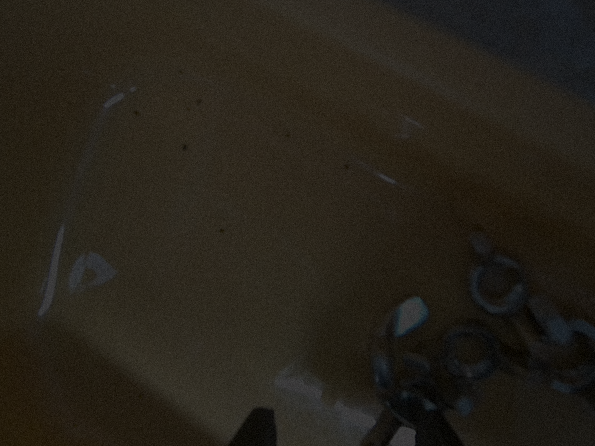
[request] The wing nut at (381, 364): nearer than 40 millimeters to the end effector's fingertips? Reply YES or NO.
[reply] YES
